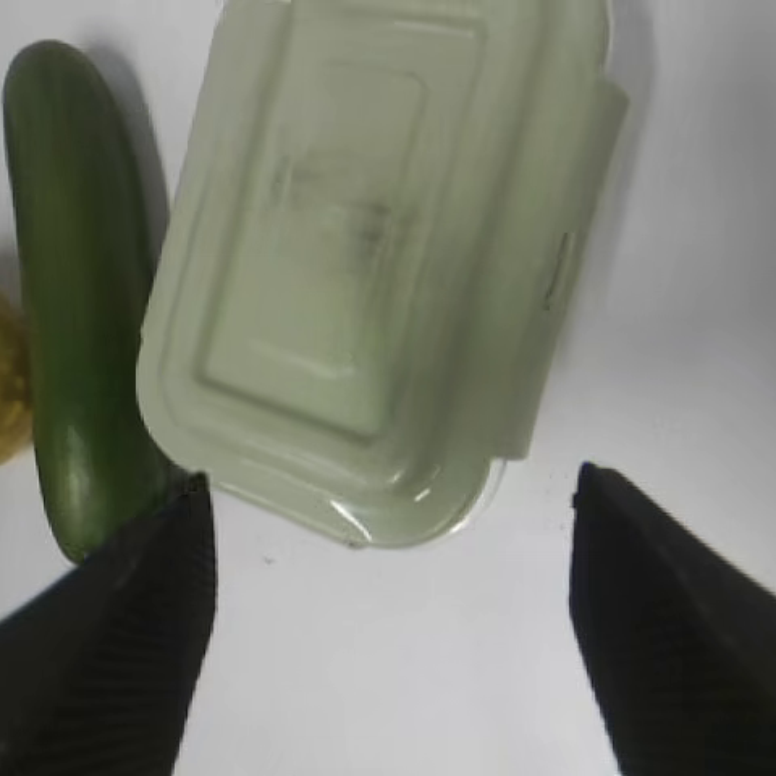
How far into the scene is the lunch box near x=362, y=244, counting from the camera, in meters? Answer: approximately 0.190 m
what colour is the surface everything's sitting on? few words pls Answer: white, slightly greyish
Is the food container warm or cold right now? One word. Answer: Unknown
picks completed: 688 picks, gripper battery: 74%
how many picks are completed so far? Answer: 688 picks have been completed.
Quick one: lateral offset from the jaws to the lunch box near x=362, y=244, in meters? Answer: left by 0.005 m
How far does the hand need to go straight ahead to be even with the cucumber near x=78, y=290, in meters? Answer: approximately 0.147 m
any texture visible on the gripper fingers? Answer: Yes, they have fine ridges running across them.
